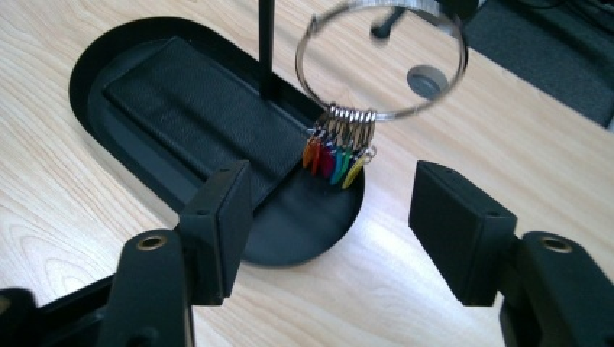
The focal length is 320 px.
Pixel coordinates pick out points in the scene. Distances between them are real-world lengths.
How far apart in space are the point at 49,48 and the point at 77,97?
0.299 feet

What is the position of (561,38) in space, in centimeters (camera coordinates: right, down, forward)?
(104.4, -55.5, 128.1)

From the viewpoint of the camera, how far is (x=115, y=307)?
0.05 metres

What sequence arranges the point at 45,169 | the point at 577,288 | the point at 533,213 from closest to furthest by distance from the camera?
the point at 577,288 < the point at 45,169 < the point at 533,213

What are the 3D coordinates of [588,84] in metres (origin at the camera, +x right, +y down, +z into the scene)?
(1.083, -0.341, 1.200)

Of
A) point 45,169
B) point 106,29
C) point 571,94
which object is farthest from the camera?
point 571,94

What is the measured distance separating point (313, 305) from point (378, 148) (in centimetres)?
16.3

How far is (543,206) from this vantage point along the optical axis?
12.33 inches

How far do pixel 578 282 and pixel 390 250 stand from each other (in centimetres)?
23.0

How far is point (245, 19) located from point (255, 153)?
18.0 centimetres

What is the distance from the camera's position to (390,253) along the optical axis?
0.28 metres

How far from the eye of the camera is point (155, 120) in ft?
0.94

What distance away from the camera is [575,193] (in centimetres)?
32.3

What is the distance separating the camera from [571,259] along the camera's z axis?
0.06 m

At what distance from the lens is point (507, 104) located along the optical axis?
35.9 centimetres

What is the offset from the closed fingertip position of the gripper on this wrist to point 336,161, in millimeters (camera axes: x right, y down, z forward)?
(17, -17, 156)

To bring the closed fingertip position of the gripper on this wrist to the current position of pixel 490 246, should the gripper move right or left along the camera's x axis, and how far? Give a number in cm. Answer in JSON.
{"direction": "right", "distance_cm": 3.4}

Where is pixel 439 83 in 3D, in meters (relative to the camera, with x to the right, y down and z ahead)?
(0.153, -0.104, 0.362)

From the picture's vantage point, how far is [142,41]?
332mm

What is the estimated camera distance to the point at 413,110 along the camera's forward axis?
340mm

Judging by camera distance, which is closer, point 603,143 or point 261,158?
point 261,158

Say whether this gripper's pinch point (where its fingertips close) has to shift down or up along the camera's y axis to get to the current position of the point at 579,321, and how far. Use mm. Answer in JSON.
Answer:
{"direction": "down", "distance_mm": 17}

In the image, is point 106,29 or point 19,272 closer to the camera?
point 19,272

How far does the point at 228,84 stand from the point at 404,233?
0.736 feet

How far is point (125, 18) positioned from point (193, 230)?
381mm

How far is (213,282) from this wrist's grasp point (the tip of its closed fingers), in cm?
5.3

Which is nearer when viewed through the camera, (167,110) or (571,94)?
(167,110)
